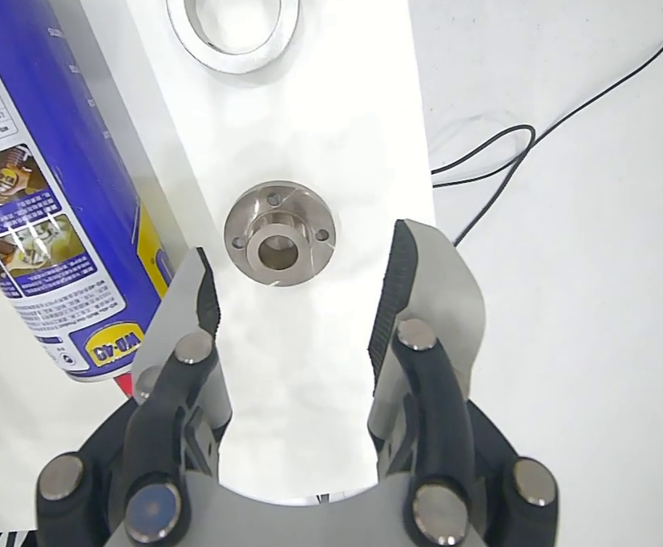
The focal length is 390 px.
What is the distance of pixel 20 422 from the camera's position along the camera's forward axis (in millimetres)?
271

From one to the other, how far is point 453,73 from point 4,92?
0.723 m

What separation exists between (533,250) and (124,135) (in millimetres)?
881

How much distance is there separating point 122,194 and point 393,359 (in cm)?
13.1

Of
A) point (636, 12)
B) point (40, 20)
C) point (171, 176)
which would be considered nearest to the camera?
point (40, 20)

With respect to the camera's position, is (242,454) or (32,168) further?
(242,454)

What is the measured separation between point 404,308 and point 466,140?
74.4 centimetres

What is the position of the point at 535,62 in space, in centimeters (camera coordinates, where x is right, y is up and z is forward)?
(37.1, 37.6, 67.8)

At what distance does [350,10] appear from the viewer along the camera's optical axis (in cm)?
15.0

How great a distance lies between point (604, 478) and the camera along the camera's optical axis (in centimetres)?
122.9

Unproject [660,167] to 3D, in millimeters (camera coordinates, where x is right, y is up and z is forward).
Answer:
(677, 211, 786)

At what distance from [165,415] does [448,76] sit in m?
0.759

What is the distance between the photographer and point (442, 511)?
2.41 inches

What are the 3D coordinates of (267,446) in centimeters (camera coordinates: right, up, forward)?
(-4.6, -12.4, 28.5)

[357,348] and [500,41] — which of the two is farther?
[500,41]

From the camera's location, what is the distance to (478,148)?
75.5cm

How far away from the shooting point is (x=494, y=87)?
69.8 cm

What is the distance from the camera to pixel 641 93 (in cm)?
71.3

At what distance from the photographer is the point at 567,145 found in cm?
75.9

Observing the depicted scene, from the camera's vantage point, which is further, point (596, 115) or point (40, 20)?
point (596, 115)

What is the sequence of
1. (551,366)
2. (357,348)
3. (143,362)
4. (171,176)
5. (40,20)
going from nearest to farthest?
(143,362), (40,20), (171,176), (357,348), (551,366)

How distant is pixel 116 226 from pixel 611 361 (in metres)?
1.203

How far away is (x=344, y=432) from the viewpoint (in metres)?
0.280
